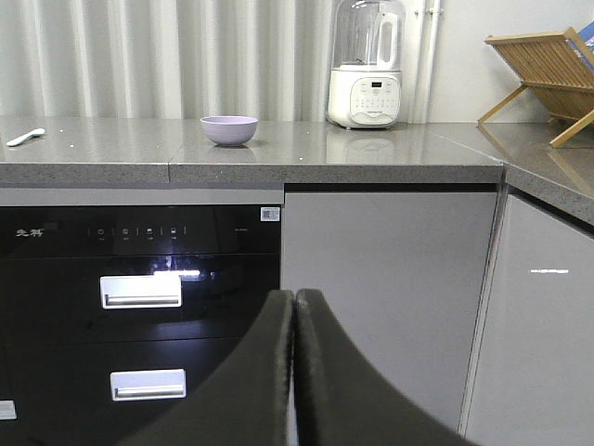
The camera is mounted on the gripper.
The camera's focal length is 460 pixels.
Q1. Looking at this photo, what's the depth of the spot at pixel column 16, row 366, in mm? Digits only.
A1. 1024

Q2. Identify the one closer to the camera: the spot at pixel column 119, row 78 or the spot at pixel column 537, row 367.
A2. spot at pixel column 537, row 367

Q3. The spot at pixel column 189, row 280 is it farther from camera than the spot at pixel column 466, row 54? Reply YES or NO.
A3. NO

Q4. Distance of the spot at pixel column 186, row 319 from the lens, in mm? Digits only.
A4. 974

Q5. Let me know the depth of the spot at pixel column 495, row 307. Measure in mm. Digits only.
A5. 1027

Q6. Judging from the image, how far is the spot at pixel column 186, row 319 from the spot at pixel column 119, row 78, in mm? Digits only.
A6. 896

